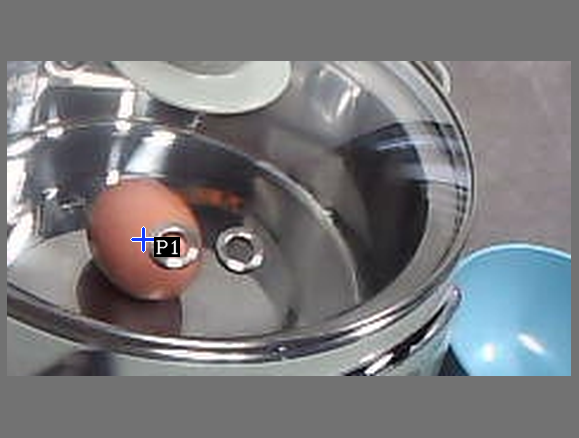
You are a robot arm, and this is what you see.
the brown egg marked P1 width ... 47 millimetres.
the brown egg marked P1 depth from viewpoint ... 454 millimetres.
